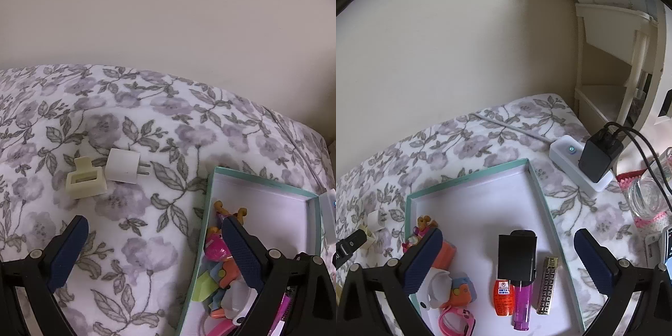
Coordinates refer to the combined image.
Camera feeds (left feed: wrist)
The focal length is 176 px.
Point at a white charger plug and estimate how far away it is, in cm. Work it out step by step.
Pixel: (123, 165)
Edges: (124, 182), (130, 151)
Size in the image = √((130 - 124)² + (182 - 151)²) = 32 px
True size ≈ 4.3 cm
Depth = focal length · true size / size in the image = 176 · 4.3 / 32 = 23.6 cm
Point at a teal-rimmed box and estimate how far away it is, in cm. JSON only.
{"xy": [263, 183], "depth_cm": 22.8}
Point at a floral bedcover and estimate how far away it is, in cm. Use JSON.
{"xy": [11, 144], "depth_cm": 26.1}
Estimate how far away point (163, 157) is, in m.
0.260
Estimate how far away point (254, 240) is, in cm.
8.0
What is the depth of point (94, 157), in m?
0.255
